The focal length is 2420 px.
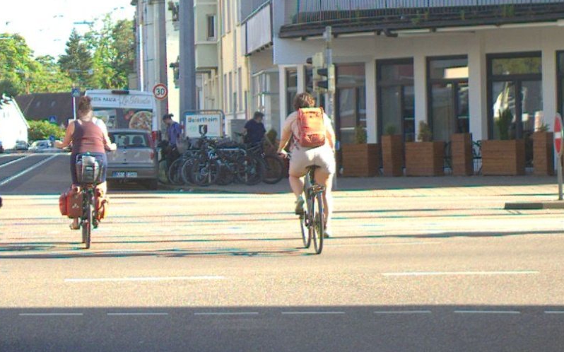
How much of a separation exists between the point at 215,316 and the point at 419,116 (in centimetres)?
4538

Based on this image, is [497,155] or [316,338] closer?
[316,338]

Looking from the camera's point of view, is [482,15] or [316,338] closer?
[316,338]

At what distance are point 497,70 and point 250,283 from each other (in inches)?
1545

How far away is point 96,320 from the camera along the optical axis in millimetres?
18556

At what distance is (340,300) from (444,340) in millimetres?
3202

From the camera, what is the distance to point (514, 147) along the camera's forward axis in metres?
57.0

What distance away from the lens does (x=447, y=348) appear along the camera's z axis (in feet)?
54.4

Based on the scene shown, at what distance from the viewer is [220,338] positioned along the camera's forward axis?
17.0 m

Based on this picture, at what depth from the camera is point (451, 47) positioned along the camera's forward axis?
62618 mm

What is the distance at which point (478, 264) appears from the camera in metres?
25.0

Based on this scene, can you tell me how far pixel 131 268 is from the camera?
2507 centimetres

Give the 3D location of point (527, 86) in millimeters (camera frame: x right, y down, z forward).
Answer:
(6217, -2254, 61771)

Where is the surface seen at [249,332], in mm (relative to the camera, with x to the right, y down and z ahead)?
(-232, 1131, 17651)

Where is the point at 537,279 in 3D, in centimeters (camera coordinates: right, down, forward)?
(236, 96, 2262)

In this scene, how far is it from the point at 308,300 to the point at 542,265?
5.01 m

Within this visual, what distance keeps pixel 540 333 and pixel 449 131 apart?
41172 mm

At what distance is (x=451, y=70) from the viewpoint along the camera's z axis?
206ft

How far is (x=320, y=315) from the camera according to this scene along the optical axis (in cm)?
1901

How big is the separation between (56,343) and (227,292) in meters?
4.48

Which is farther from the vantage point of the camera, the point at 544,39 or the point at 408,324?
the point at 544,39

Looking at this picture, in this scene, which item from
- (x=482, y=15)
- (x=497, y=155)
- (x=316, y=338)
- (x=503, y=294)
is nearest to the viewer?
(x=316, y=338)

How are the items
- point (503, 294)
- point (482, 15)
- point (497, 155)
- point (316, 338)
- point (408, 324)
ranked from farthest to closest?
point (497, 155) > point (482, 15) > point (503, 294) > point (408, 324) > point (316, 338)
